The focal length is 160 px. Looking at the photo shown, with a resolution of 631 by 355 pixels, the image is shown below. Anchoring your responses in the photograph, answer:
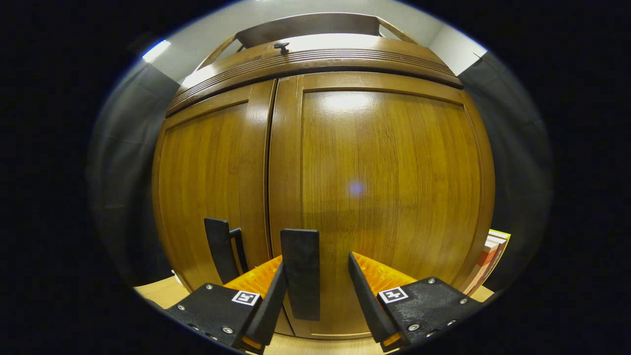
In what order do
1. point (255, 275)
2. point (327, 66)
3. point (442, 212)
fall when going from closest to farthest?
point (255, 275) < point (442, 212) < point (327, 66)

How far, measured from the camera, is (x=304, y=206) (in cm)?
14.8

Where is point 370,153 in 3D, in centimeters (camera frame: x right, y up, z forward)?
(5.1, 3.0, 14.2)

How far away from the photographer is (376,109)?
0.143 m

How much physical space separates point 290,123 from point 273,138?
0.025 meters

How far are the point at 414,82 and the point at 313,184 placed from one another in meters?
0.196

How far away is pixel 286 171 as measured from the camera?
152mm

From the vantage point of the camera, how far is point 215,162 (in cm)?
16.5

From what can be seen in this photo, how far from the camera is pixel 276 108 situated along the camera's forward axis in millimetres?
157

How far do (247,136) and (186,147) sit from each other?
0.123 m

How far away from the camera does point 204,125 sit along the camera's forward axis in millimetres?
172

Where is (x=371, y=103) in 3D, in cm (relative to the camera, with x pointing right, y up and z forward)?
(5.9, 9.6, 14.4)

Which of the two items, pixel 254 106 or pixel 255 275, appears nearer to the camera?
pixel 255 275

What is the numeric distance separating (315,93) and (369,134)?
8.2cm

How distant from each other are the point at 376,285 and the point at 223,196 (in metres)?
0.181

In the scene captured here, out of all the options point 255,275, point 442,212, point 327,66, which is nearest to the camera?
point 255,275

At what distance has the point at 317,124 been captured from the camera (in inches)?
5.95

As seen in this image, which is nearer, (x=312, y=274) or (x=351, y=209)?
(x=312, y=274)

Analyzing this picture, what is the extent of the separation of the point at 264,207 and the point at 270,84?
0.173m

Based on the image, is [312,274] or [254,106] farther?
[254,106]

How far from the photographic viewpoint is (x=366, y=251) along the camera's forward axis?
5.41 inches

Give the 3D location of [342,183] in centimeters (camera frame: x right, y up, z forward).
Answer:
(2.4, -0.3, 14.4)

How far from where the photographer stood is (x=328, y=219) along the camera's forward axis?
14.5 cm
